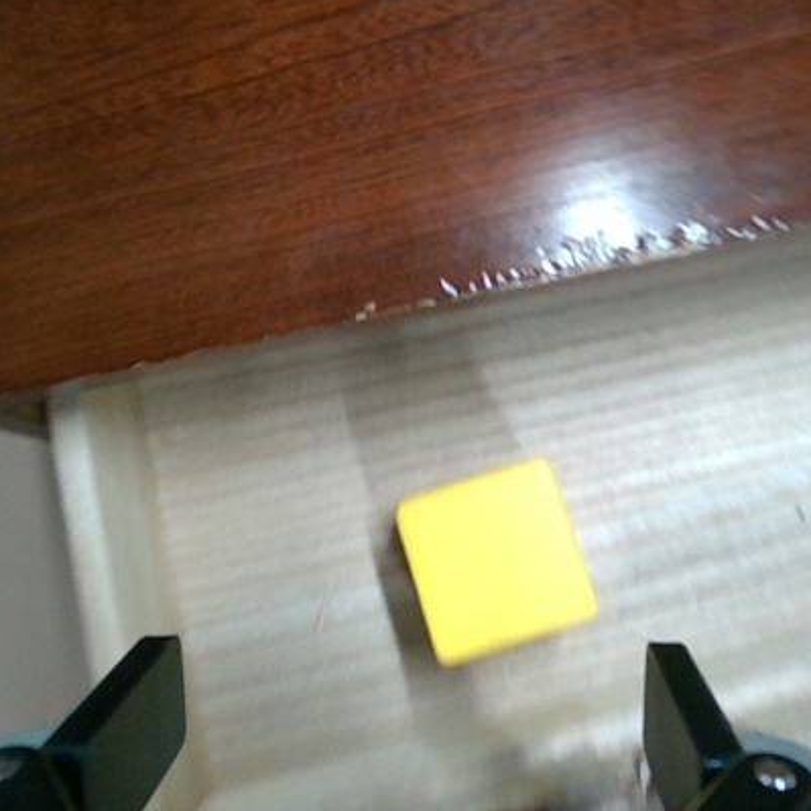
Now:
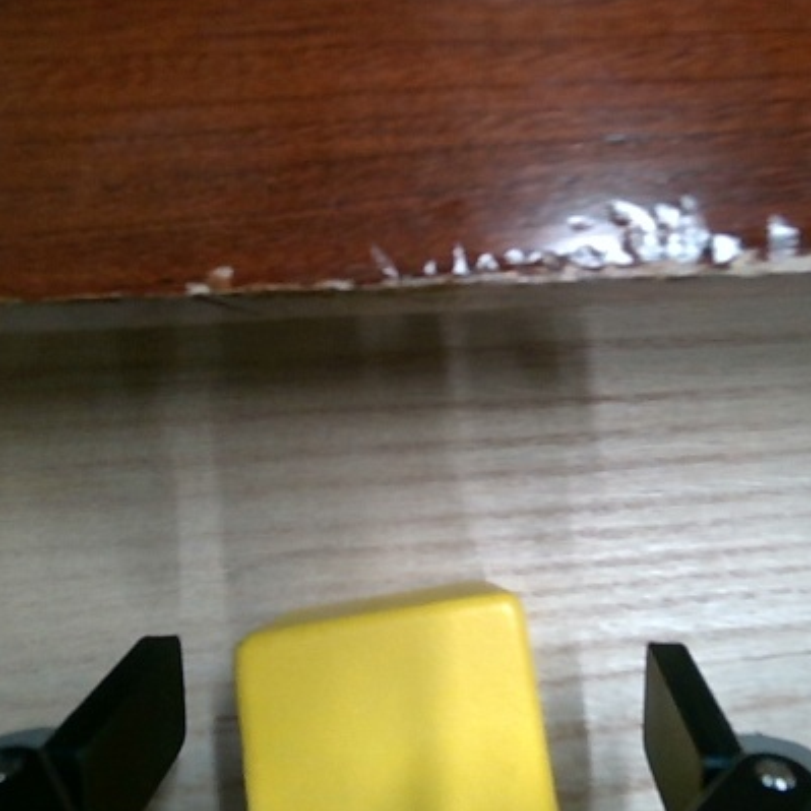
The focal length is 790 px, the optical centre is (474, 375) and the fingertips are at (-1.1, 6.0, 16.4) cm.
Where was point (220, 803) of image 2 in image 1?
[391, 619]
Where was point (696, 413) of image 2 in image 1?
[651, 340]
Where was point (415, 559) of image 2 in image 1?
[483, 460]
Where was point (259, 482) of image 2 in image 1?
[377, 426]
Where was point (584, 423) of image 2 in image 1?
[578, 358]
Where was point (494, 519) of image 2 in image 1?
[529, 427]
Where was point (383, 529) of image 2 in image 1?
[460, 444]
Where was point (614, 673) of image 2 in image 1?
[620, 514]
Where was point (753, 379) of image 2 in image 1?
[687, 311]
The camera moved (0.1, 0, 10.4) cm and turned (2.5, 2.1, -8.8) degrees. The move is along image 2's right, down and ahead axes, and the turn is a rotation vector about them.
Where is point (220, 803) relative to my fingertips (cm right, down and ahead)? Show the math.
Match in image 1: (391, 619)
Lens distortion: small
Corrected for the turn = (391, 619) rotated by (-2.5, -2.1, 8.8) degrees = (320, 640)
Parallax in y = 640 - 803 = -163 px
Pixels from centre = 640 - 375 = 265 px
Depth = (focal length * move down - pixels from centre * move ahead) / parallax = (790 * 0 - 265 * 10.4) / (-163) = (0 - 2756) / (-163) = -2756 / (-163) = 16.9 cm
Right of the camera: about -5.5 cm
Down from the camera: about 9.3 cm
From the fingertips = (right, down, depth) - fingertips = (-5.5, 9.3, 16.9) - (-1.1, 6.0, 16.4) = (-4.4, 3.3, 0.5) cm
Would the fingertips close on that exact spot? no
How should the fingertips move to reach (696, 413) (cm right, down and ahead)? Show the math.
Match in image 1: (651, 340)
Lens distortion: small
Corrected for the turn = (651, 340) rotated by (-2.5, -2.1, 8.8) degrees = (621, 400)
Parallax in x = 621 - 696 = -75 px
Pixels from centre = 621 - 474 = 147 px
Depth = (focal length * move right - pixels from centre * move ahead) / parallax = (790 * 0.1 - 147 * 10.4) / (-75) = (79 - 1528.8) / (-75) = -1449.8 / (-75) = 19.3 cm
Right of the camera = (x - centre x) * depth / focal length = (696 - 474) * 19.3 / 790 = 5.4 cm
Down from the camera = (y - centre y) * depth / focal length = (413 - 375) * 19.3 / 790 = 0.9 cm
From the fingertips = (right, down, depth) - fingertips = (5.4, 0.9, 19.3) - (-1.1, 6.0, 16.4) = (6.5, -5.1, 2.9) cm
Would the fingertips close on that exact spot? no
